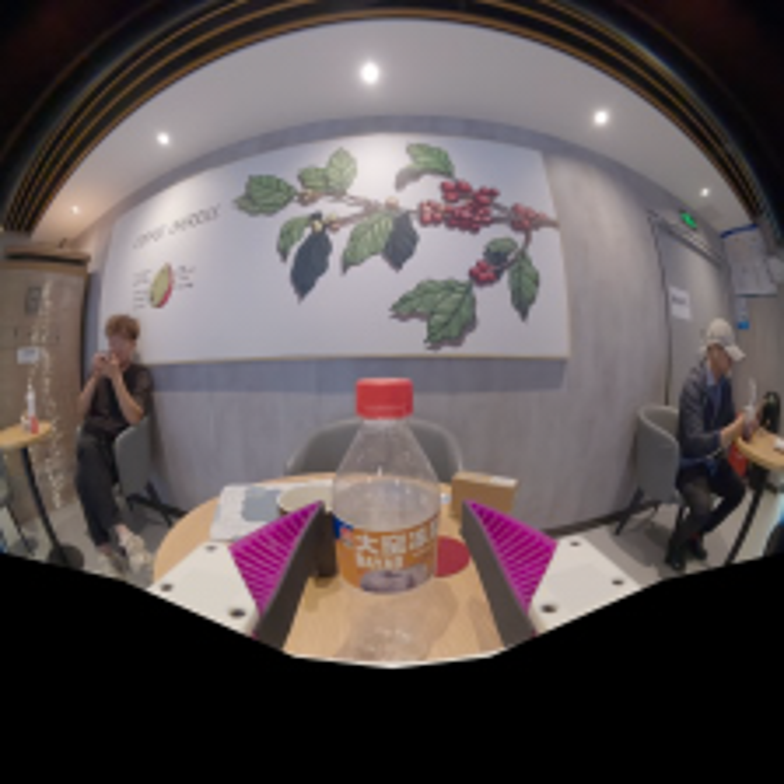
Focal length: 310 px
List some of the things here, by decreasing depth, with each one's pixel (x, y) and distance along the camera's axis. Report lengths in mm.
- coffee cherry wall picture: [386, 229], 1241 mm
- gray chair: [327, 446], 1134 mm
- brown cardboard box: [495, 491], 436 mm
- red round coaster: [453, 554], 358 mm
- white plate: [295, 498], 341 mm
- small round wooden table: [460, 607], 261 mm

